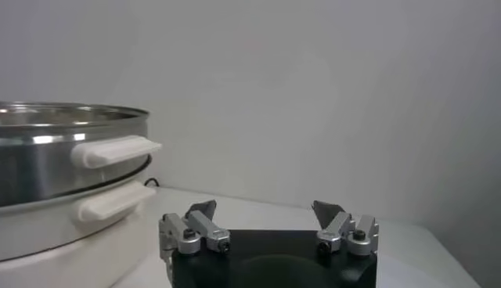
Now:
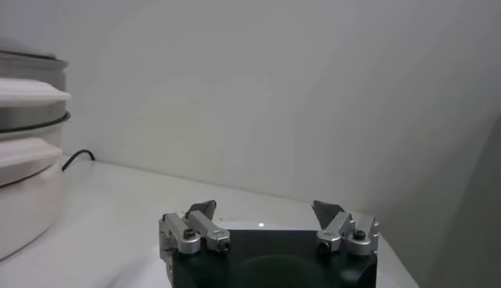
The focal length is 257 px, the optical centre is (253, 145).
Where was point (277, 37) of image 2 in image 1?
[321, 61]
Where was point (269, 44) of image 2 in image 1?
[314, 69]
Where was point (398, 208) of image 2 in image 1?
[461, 220]
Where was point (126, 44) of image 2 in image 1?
[182, 81]
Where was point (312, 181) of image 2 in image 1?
[366, 196]
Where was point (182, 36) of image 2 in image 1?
[231, 69]
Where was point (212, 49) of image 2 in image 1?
[260, 78]
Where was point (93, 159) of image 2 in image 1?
[158, 185]
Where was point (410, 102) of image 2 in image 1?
[465, 112]
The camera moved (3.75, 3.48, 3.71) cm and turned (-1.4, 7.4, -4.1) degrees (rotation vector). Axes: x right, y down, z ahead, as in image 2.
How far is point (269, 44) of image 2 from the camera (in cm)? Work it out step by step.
Same point in image 1: (314, 69)
Lens distortion: small
With the camera's turn undone = (314, 69) rotated by (1.4, -7.4, 4.1) degrees = (286, 67)
Disparity in y = 67 − 44 = 23 px
Pixels from centre = 67 − 145 = -78 px
Depth = (focal length × move down − pixels from centre × move ahead) / disparity = (257 × 3.48 − (-78) × 3.71) / 23 = (894.36 − (-289.38)) / 23 = 1183.74 / 23 = 51.5 cm
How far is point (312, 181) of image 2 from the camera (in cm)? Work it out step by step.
Same point in image 1: (366, 196)
Lens distortion: small
With the camera's turn undone = (366, 196) rotated by (1.4, -7.4, 4.1) degrees = (324, 194)
Disparity in y = 194 − 181 = 13 px
Pixels from centre = 194 − 145 = 49 px
Depth = (focal length × move down − pixels from centre × move ahead) / disparity = (257 × 3.48 − 49 × 3.71) / 13 = (894.36 − 181.79) / 13 = 712.57 / 13 = 54.8 cm
